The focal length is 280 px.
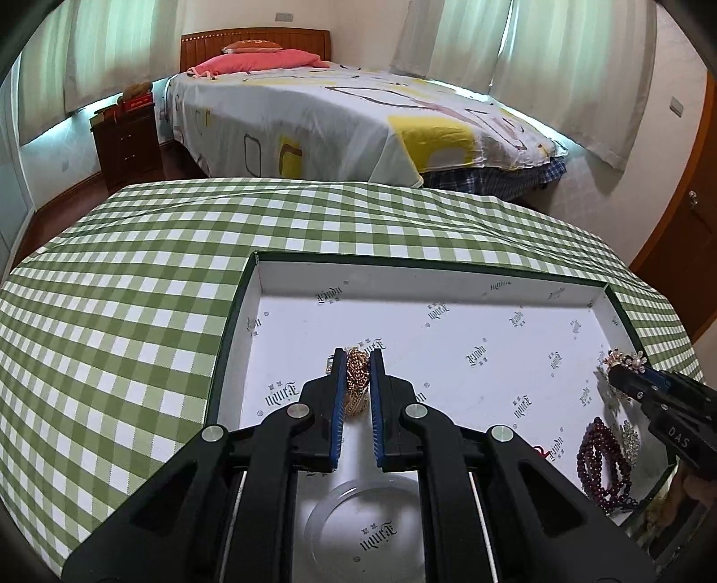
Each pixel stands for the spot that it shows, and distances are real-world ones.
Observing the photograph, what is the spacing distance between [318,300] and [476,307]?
0.386ft

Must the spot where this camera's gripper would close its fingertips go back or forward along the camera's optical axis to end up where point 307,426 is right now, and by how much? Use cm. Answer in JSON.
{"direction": "back", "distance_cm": 6.1}

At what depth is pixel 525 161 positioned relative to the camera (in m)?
0.72

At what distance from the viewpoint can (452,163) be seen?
427 millimetres

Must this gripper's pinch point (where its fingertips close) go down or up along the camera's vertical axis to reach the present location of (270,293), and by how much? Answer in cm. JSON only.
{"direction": "up", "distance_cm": 3.2}

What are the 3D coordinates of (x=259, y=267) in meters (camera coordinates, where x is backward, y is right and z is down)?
(-0.165, -0.062, -0.014)

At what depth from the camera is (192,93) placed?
83.7 centimetres

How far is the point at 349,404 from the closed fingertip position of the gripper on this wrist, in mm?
24

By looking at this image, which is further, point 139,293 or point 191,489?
point 139,293

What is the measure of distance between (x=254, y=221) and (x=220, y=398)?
173 mm

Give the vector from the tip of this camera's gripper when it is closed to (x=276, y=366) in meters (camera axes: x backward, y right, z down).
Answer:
(-0.017, -0.046, 0.009)

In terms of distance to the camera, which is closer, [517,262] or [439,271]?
[439,271]

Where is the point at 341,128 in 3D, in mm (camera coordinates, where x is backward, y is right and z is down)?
(-367, -25, -243)

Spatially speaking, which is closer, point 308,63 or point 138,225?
point 138,225

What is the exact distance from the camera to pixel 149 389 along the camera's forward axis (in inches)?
4.77

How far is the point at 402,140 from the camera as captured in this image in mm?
324

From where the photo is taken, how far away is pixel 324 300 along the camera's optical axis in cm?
18.3

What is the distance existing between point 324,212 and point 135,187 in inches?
13.30

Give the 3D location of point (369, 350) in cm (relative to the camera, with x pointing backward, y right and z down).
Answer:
(-16.3, 0.7, 3.6)

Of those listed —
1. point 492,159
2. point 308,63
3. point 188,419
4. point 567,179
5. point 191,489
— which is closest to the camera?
point 191,489

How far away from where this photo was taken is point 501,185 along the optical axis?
68.5 centimetres

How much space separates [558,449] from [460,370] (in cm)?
9.5

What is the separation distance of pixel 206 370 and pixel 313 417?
10.2cm

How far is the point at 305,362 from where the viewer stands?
0.15m

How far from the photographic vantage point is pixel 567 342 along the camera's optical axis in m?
0.18

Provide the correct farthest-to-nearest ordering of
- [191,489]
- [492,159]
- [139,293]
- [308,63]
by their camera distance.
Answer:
1. [308,63]
2. [492,159]
3. [139,293]
4. [191,489]

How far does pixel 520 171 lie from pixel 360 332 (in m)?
0.85
